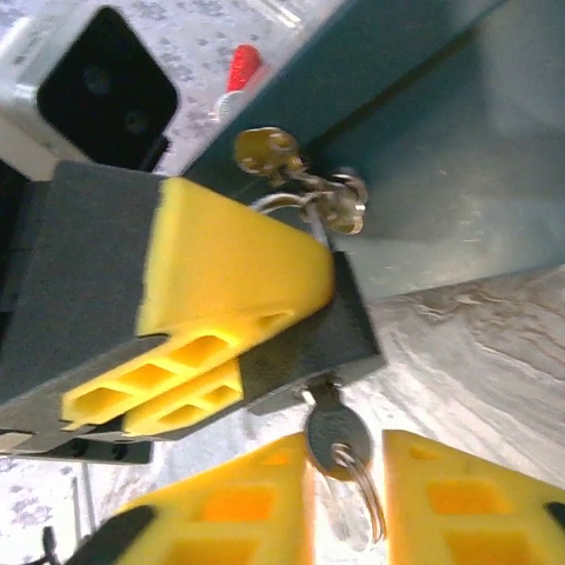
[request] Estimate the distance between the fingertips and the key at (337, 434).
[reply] 0.5cm
